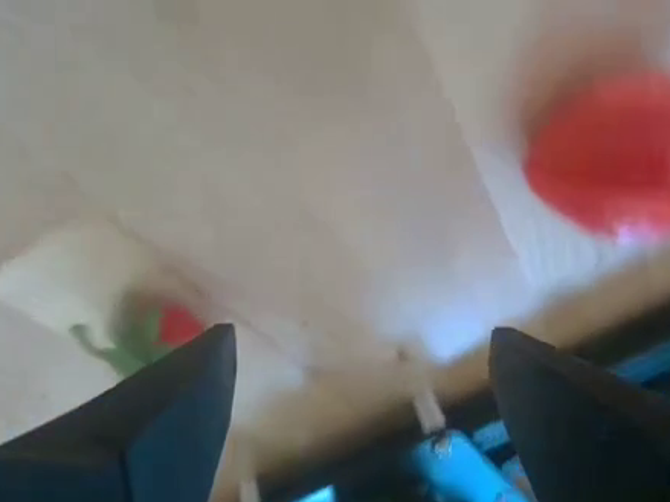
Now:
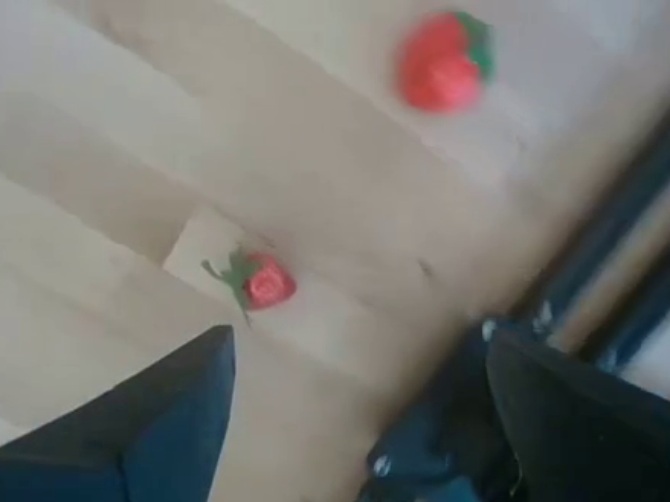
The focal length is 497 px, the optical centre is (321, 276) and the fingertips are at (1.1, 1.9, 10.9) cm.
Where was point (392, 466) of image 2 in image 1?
out of view
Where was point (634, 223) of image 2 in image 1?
[644, 353]
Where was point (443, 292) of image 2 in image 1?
[405, 377]
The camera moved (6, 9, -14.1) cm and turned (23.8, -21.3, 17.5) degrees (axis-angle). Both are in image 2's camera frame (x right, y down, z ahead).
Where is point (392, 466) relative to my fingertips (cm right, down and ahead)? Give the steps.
Same point in image 1: out of view, so can't triangulate
Depth ≈ 30.3 cm
Right of the camera = (x − centre x) × depth / focal length = (392 − 321) × 30.3 / 497 = 4.3 cm
Down from the camera = (y − centre y) × depth / focal length = (466 − 276) × 30.3 / 497 = 11.6 cm
Offset = (right, down, depth) − fingertips = (4.3, 11.6, 30.3) − (1.1, 1.9, 10.9) = (3.2, 9.7, 19.4) cm
Between the fingers? no
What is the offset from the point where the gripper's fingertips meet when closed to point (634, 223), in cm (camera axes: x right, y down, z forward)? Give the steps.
Same point in image 1: (644, 353)
Lens distortion: small
Corrected for the turn = (644, 353) rotated by (-23.8, 21.3, -17.5) degrees = (1171, 472)
Parallax in x = 1171 − 634 = 537 px
Pixels from centre = 1171 − 321 = 850 px
Depth = (focal length × move right − pixels from centre × move ahead) / parallax = (497 × 6 − 850 × (-14.1)) / 537 = (2982 − (-11985)) / 537 = 14967 / 537 = 27.9 cm
Right of the camera = (x − centre x) × depth / focal length = (634 − 321) × 27.9 / 497 = 17.6 cm
Down from the camera = (y − centre y) × depth / focal length = (223 − 276) × 27.9 / 497 = -3.0 cm
Offset = (right, down, depth) − fingertips = (17.6, -3.0, 27.9) − (1.1, 1.9, 10.9) = (16.5, -4.9, 17.0) cm
Between the fingers? no
